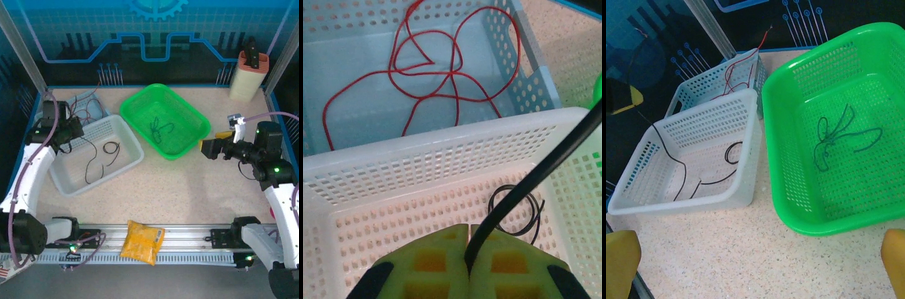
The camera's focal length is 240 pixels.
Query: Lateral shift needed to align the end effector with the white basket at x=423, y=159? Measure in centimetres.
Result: 4.5 centimetres left.
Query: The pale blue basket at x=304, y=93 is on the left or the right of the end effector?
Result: Left, that's it.
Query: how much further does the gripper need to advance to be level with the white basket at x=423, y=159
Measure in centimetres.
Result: 13.5 centimetres more.
